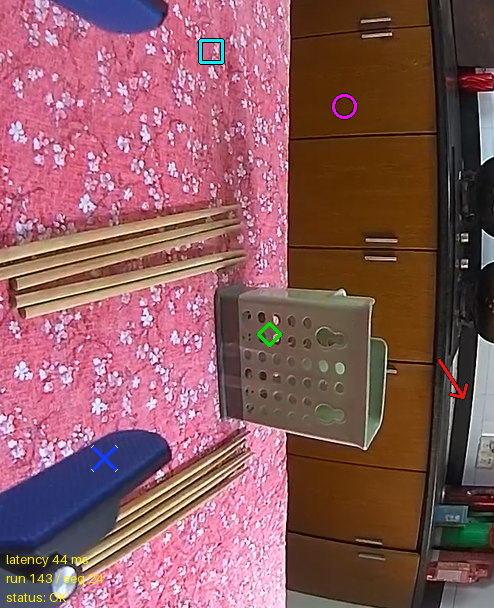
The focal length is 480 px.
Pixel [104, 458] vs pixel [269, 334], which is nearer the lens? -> pixel [104, 458]
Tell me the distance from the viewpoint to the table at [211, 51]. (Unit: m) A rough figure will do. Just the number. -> 0.37
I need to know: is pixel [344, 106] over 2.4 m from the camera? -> No
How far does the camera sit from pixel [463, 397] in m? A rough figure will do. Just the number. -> 1.96
